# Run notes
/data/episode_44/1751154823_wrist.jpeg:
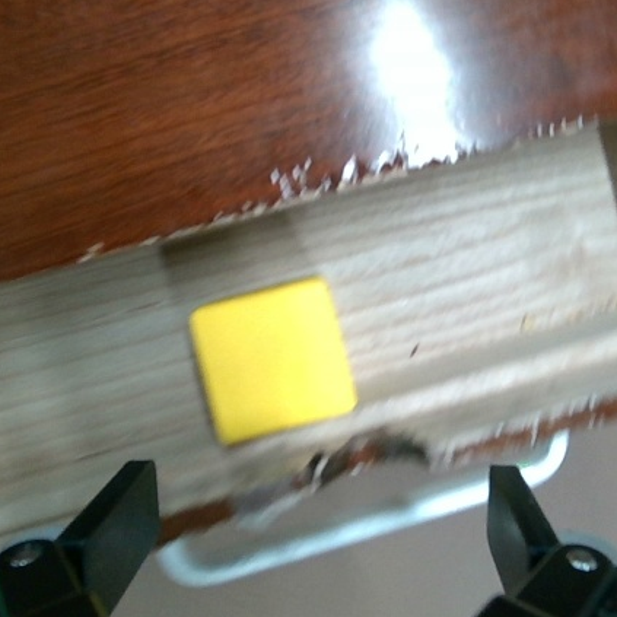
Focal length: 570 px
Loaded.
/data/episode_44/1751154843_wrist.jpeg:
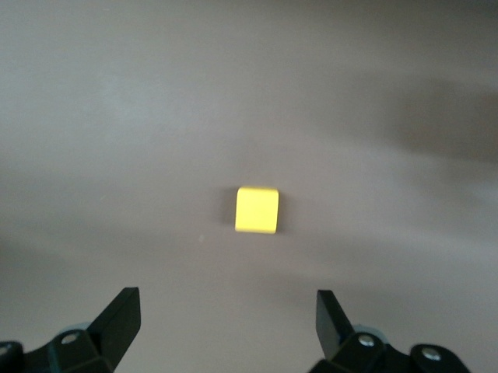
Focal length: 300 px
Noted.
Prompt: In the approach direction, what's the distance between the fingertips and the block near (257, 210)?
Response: The block near (257, 210): 20.4 cm.

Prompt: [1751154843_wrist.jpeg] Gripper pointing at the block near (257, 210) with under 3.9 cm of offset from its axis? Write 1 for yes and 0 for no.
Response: 1

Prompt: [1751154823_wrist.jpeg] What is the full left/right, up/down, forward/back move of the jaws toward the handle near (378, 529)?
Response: 1.7 cm to the right, 5.2 cm down and 6.0 cm forward from the fingertips.

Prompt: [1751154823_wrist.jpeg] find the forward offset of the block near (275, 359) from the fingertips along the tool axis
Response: I'd say 4.1 cm.

